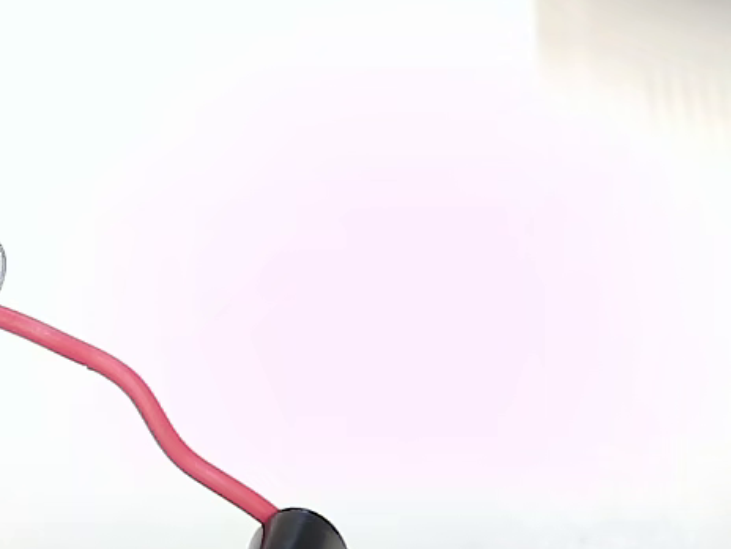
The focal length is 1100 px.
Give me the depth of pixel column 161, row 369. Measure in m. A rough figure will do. About 0.25 metres.
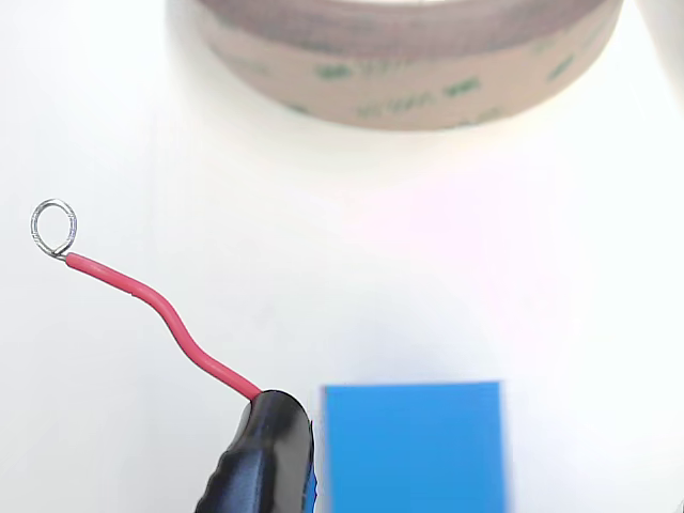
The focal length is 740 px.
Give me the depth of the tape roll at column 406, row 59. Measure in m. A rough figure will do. About 0.25 metres.
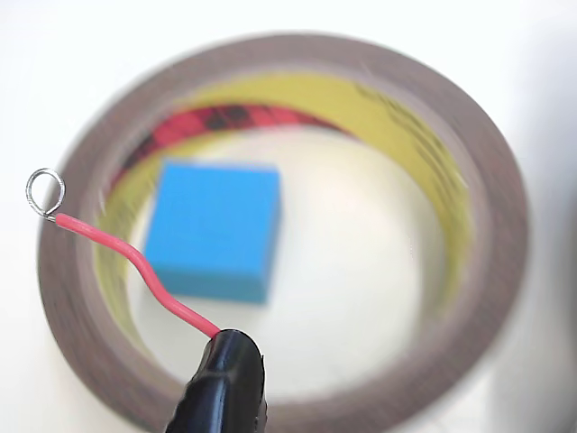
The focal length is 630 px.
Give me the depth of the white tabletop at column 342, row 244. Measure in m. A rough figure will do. About 0.29 metres.
